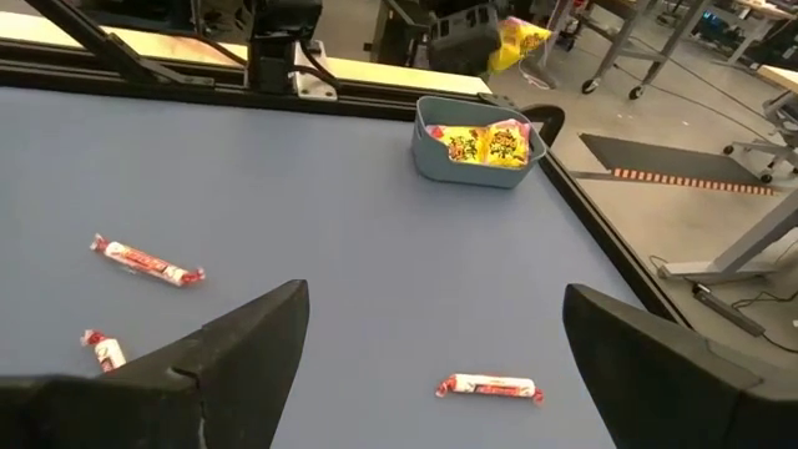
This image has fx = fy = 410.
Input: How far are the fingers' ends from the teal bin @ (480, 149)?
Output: 40 centimeters.
